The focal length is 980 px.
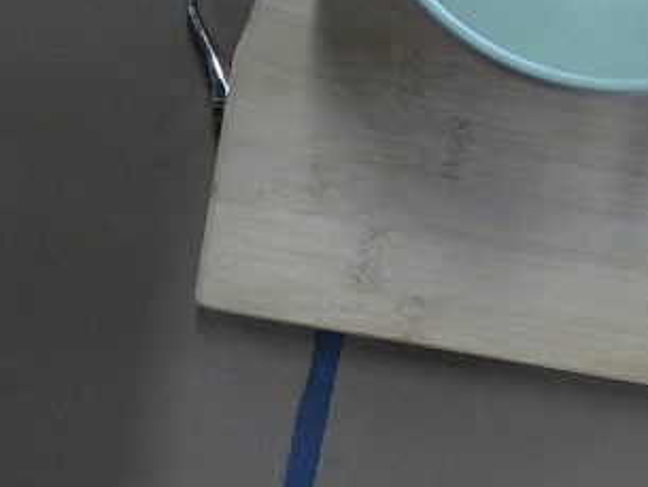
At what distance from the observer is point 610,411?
1.050 ft

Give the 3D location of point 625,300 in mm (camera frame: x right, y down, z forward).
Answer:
(97, 18, 308)

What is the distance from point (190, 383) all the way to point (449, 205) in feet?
0.332

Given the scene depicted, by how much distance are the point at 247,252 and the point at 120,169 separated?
0.049 m

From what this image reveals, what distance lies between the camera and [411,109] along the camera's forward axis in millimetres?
301

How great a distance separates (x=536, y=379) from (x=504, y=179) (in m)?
0.068

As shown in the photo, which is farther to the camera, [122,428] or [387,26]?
[122,428]

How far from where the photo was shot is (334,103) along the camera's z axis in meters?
0.300

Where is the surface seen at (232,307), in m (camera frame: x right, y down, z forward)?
(-0.028, 0.020, 0.307)

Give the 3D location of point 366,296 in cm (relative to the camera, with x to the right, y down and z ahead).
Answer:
(1.3, 1.7, 30.8)

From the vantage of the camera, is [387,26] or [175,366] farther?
[175,366]

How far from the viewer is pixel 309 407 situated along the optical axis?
0.321 metres

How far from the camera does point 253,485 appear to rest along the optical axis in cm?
32.4

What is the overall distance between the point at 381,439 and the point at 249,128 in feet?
0.359

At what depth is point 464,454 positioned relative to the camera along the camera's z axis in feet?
1.058

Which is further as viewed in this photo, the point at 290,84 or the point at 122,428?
the point at 122,428

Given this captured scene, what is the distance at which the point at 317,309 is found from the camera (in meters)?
0.308

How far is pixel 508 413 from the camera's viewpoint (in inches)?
12.63

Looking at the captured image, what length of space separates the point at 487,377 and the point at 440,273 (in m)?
0.040

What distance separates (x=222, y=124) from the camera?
0.995 feet

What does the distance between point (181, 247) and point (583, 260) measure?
128 mm
